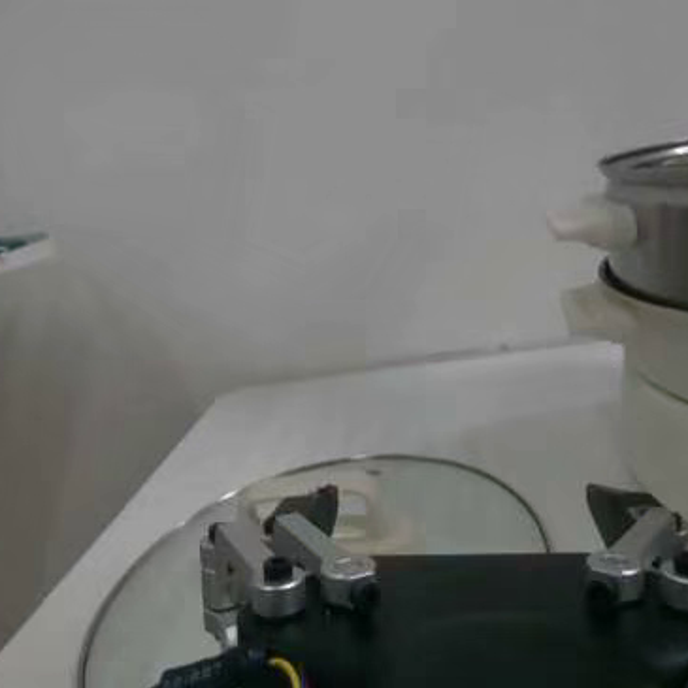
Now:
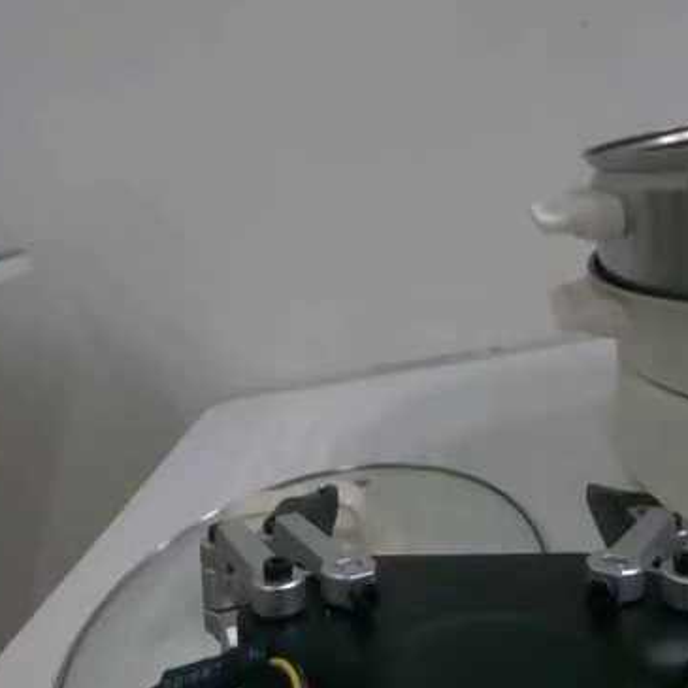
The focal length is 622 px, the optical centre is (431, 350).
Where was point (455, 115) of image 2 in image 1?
[473, 117]
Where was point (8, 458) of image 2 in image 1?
[24, 437]
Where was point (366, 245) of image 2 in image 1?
[381, 241]
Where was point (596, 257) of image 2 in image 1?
[607, 264]
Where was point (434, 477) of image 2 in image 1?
[442, 470]
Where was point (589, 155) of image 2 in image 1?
[603, 164]
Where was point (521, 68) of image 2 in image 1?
[539, 73]
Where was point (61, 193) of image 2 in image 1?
[85, 180]
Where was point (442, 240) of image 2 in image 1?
[455, 239]
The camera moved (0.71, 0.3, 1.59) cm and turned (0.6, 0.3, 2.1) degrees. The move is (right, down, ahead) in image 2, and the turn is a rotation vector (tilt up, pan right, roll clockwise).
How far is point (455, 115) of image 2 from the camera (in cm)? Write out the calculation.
Match in image 1: (473, 117)
Lens distortion: small
With the camera's turn undone = (473, 117) rotated by (-0.6, -0.3, -2.1) degrees = (461, 123)
Parallax in y = 123 - 115 = 8 px, too small to triangulate
Depth by eye ≈ 63.2 cm
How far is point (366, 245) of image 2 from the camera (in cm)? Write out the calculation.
Match in image 1: (381, 241)
Lens distortion: small
With the camera's turn undone = (381, 241) rotated by (-0.6, -0.3, -2.1) degrees = (374, 250)
Parallax in x = 374 - 366 = 8 px, too small to triangulate
Depth by eye ≈ 67.6 cm
